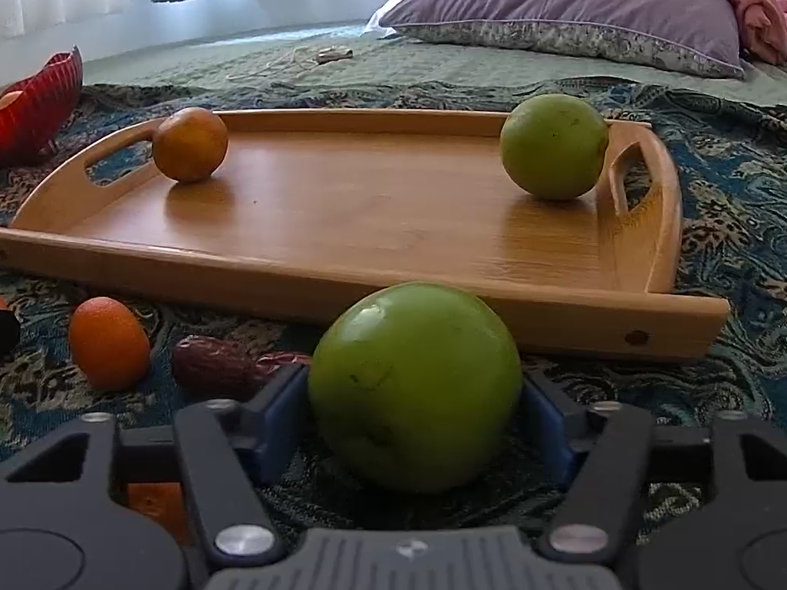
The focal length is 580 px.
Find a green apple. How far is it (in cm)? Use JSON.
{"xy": [414, 374], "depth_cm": 11.4}
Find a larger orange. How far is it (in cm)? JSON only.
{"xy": [107, 339], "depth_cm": 17.5}
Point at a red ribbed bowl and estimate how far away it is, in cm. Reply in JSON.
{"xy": [9, 136], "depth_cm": 42.0}
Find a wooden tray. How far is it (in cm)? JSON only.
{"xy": [325, 208], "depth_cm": 30.5}
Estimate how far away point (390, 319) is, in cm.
12.1
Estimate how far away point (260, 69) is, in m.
0.887
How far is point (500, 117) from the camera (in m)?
0.403
